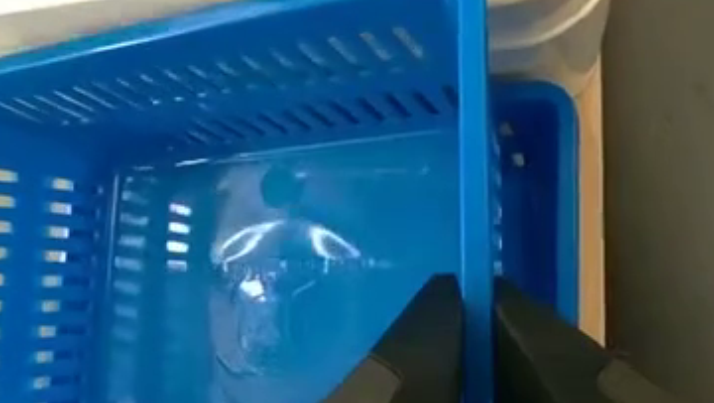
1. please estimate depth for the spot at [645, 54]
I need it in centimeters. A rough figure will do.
34 cm
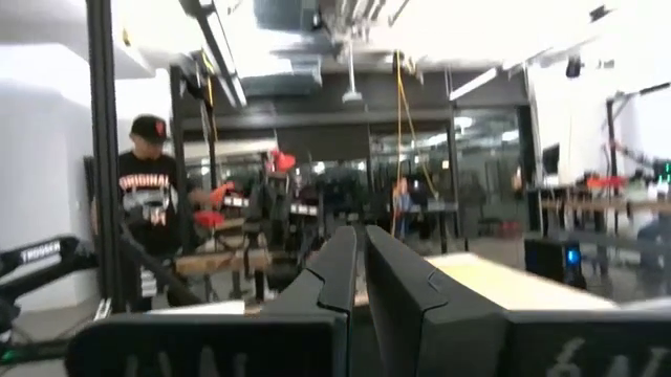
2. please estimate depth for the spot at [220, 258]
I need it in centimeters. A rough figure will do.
205 cm
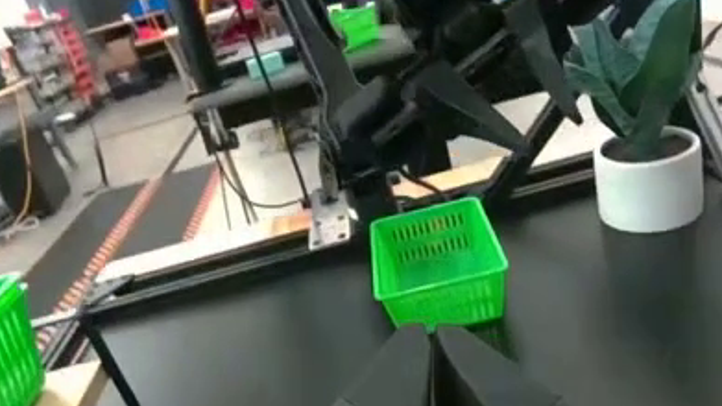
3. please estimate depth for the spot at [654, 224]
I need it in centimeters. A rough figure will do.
56 cm
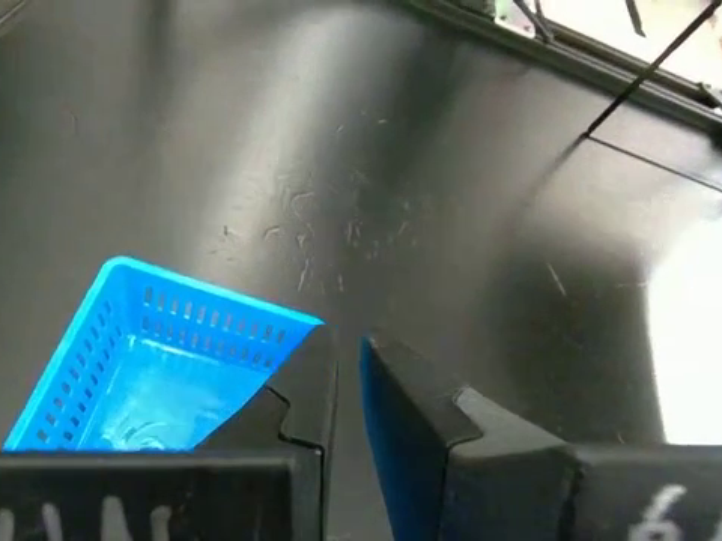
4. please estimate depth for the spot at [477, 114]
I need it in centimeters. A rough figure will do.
50 cm
